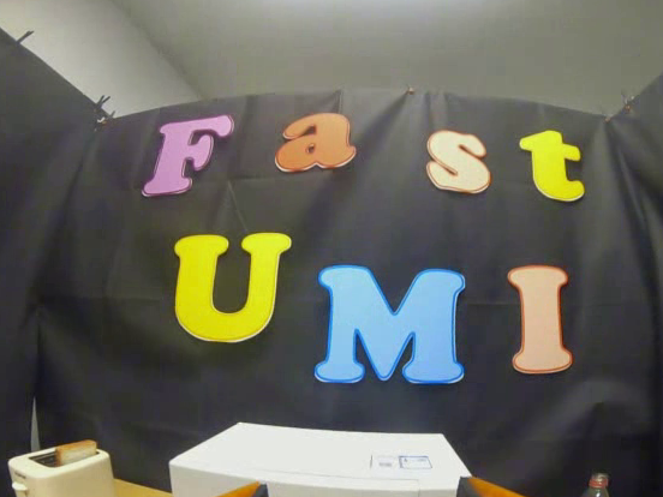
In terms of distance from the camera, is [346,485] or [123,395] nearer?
[346,485]

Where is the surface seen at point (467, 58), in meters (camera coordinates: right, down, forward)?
(0.746, -1.353, 1.995)

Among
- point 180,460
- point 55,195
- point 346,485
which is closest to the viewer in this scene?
point 346,485

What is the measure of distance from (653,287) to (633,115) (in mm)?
629

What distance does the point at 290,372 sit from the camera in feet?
2.80

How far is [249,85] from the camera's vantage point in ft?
8.28

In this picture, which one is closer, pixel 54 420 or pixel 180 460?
pixel 180 460

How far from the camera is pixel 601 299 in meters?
0.81

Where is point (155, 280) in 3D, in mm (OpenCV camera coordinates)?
(-480, 78, 1001)

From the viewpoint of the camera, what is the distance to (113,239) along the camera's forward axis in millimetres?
1072

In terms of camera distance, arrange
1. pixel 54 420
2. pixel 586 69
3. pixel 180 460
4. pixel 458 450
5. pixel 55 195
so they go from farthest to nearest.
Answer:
pixel 586 69
pixel 55 195
pixel 54 420
pixel 458 450
pixel 180 460

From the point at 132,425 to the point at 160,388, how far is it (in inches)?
5.93

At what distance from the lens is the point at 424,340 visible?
84.6 centimetres

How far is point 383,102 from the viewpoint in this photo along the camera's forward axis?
46.92 inches

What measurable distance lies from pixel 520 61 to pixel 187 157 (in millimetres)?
1925

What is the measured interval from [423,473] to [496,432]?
1.422ft

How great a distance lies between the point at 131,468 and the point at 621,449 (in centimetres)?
126.1

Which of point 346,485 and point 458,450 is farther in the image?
point 458,450

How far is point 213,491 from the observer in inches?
15.51

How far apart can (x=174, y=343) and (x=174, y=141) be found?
76.3 centimetres

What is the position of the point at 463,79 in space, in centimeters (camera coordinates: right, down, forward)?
(74.8, -122.9, 211.9)

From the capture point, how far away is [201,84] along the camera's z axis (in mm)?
2540

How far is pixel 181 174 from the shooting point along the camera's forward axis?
1145mm
